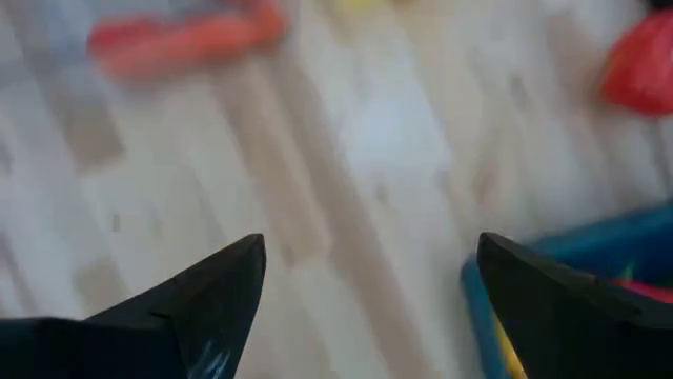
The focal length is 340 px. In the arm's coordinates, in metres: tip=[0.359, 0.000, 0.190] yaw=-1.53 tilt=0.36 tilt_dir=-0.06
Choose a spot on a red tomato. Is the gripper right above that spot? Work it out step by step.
Red tomato: pixel (636, 87)
Where the gripper would land: (345, 212)
Offset right in the picture ≈ 0.241 m
Offset up in the picture ≈ 0.105 m
Picture right, in the arm's axes = (cos(yaw), sin(yaw)) = (cos(-1.53), sin(-1.53)) = (0.041, -0.999)
Picture up, in the arm's axes = (-sin(yaw), cos(yaw)) = (0.999, 0.041)
Move = offset right × picture right + offset up × picture up = 0.241 × (0.041, -0.999) + 0.105 × (0.999, 0.041) = (0.115, -0.236) m
Goal = tip + move = (0.359, 0.000) + (0.115, -0.236) = (0.474, -0.236) m
Distance to move = √(0.115² + (-0.236)²) = 0.263 m
Lined up (within 0.02 m)? 0.263 ≥ 0.02, so no
